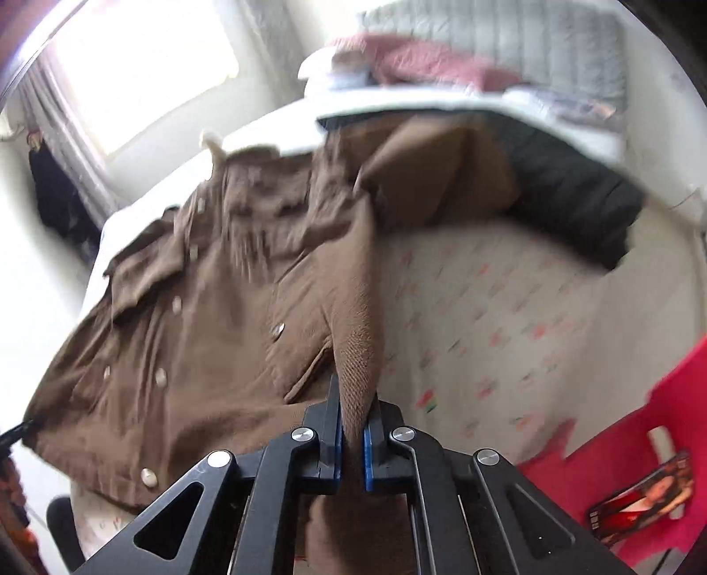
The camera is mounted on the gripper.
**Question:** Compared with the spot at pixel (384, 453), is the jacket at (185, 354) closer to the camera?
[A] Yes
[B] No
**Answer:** B

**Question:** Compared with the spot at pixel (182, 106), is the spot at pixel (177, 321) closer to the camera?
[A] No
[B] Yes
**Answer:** B

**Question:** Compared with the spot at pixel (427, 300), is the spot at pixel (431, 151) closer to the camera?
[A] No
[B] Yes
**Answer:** A

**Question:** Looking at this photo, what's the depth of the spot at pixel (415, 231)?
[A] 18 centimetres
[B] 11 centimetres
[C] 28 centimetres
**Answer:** C

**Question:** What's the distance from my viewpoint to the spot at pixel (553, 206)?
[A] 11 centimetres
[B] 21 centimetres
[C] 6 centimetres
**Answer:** B

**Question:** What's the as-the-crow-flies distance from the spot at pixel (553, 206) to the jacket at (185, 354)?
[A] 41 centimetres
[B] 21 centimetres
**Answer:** A

